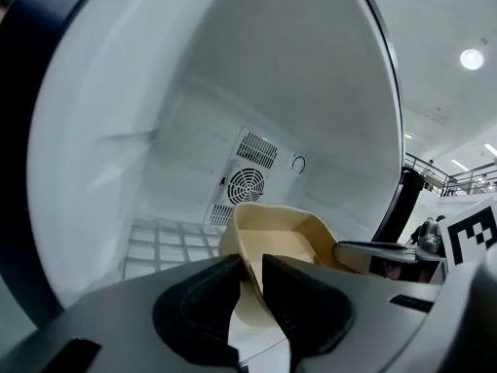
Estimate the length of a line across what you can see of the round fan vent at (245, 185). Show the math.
True size ~ 7.2 cm
Edges: (228, 188), (263, 182)
Apparent size = sqrt((263 - 228)**2 + (188 - 182)**2) = 36 px
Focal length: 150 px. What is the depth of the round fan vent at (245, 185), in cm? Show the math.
Depth = focal length * true size / apparent size = 150 * 7.2 / 36 = 30.0 cm
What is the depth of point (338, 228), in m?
0.286
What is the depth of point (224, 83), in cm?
18.0
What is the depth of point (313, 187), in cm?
35.7
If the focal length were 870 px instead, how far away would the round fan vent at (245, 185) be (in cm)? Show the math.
Depth = focal length * true size / apparent size = 870 * 7.2 / 36 = 174.0 cm
